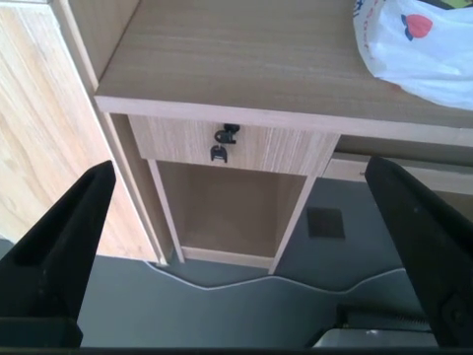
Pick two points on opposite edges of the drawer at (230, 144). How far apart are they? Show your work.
True size ≈ 27.5 cm
Endpoints: (135, 135), (318, 154)
Apparent size = √((318 − 135)² + (154 − 135)²) = 184 px
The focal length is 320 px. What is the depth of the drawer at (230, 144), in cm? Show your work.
Depth = focal length × true size / apparent size = 320 × 27.5 / 184 = 47.8 cm
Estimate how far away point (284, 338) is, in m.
0.891
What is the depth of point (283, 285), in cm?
97.0
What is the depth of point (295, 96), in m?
0.407
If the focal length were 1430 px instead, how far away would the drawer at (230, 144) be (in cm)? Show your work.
Depth = focal length × true size / apparent size = 1430 × 27.5 / 184 = 213.7 cm
